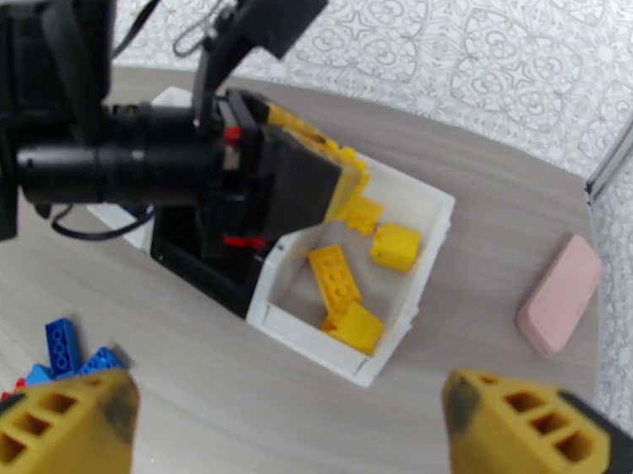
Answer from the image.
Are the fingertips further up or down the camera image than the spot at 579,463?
up
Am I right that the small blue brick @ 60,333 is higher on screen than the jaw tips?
yes
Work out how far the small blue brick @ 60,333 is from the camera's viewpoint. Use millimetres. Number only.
293
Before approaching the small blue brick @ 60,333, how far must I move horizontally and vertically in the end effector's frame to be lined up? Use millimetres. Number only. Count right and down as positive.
[-247, 153]
